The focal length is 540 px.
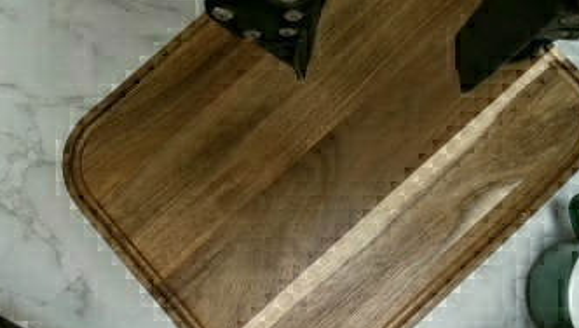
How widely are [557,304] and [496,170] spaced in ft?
0.377

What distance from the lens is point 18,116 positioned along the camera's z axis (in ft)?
1.549

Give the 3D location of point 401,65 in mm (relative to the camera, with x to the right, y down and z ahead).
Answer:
(97, -85, 466)

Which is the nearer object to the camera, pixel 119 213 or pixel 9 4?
pixel 119 213

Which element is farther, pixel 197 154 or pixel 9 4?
pixel 9 4

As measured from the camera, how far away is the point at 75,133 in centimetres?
45.7

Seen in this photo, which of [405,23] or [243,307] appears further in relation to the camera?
[405,23]

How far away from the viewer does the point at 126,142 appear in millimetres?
457

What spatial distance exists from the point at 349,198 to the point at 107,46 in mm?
252

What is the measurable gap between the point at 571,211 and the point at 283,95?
25.4 centimetres

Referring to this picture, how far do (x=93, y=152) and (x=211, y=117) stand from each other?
10.5 cm

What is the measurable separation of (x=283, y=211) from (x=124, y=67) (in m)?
0.190

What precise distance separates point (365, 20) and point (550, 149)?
191 mm

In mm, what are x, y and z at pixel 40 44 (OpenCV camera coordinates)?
(-222, -107, 481)

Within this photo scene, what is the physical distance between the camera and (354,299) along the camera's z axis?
434 mm

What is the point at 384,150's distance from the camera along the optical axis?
1.489 feet

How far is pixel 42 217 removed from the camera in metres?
0.458

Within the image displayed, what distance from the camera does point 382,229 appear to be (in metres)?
0.443

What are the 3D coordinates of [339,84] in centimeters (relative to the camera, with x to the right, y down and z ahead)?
(4.3, -6.8, 46.4)

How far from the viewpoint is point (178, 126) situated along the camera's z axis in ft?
1.505

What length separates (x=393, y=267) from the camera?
0.438 metres
